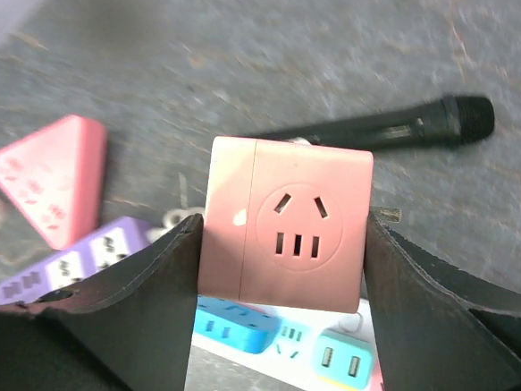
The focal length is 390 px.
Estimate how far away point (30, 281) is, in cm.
36.7
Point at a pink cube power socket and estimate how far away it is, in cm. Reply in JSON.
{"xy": [287, 205], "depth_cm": 13.4}
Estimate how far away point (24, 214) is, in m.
0.428
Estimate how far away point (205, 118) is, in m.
0.415
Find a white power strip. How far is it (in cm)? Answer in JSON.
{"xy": [289, 369], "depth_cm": 29.9}
